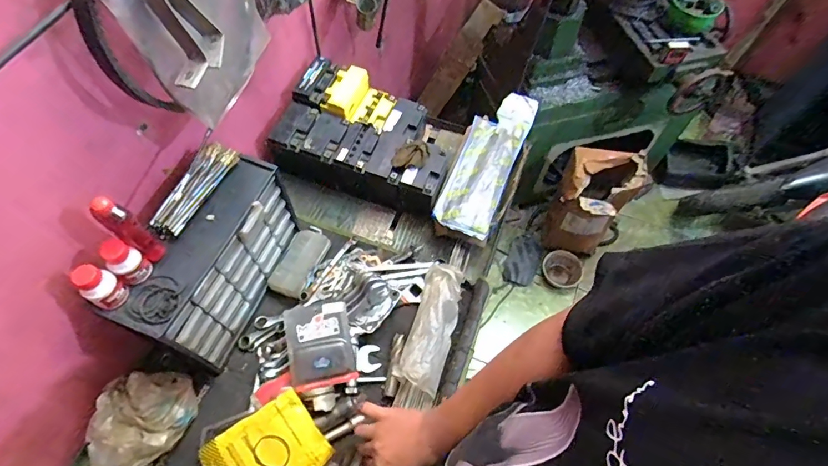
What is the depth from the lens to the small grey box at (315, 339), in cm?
73.9
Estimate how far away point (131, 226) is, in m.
0.56
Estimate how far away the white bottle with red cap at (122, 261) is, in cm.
58.7
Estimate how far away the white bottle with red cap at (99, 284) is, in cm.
56.2
